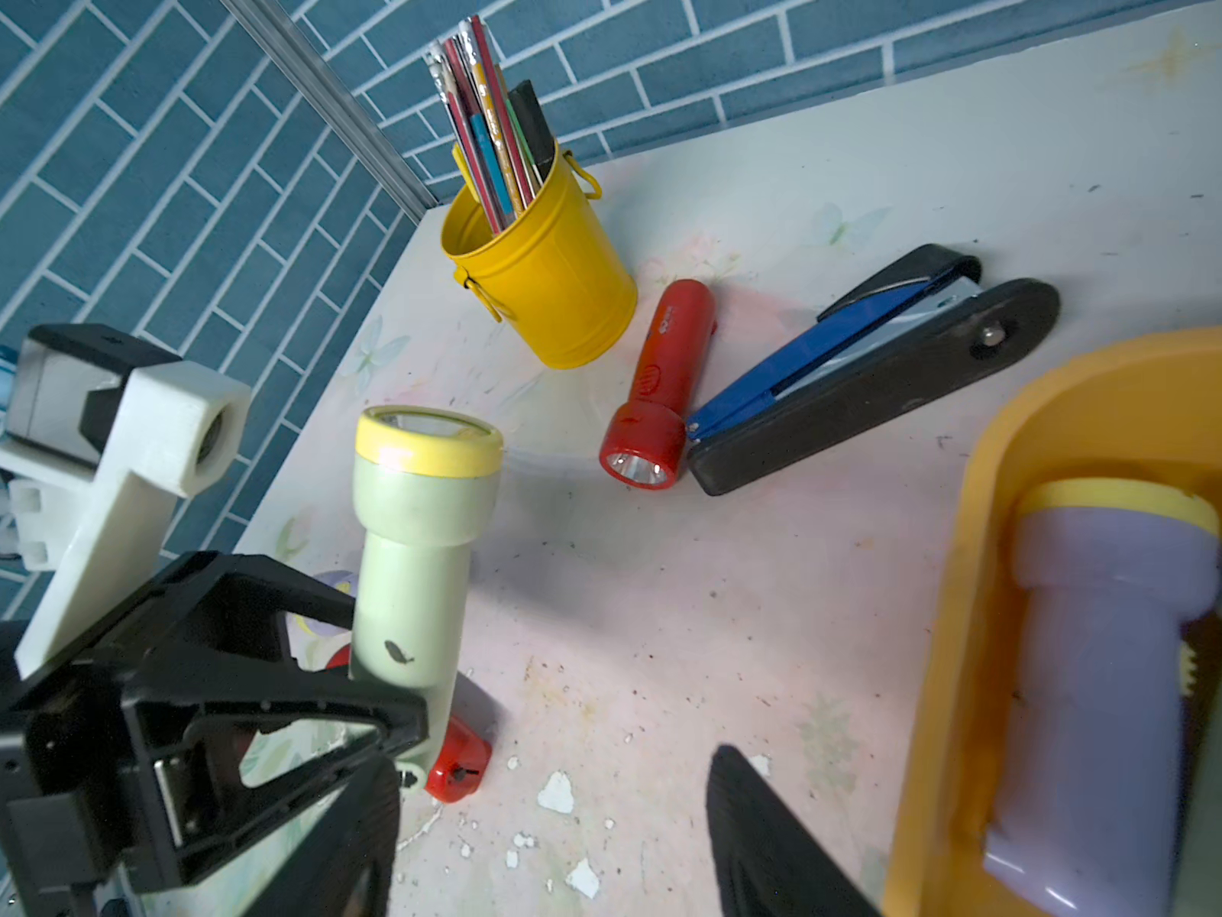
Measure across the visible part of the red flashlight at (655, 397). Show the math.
Actual size ≈ 12.6 cm
Edges: (633, 485), (686, 279)
Size in the image = √((686 - 633)² + (485 - 279)²) = 213 px
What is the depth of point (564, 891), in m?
0.245
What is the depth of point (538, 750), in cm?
28.3
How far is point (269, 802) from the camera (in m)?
0.156
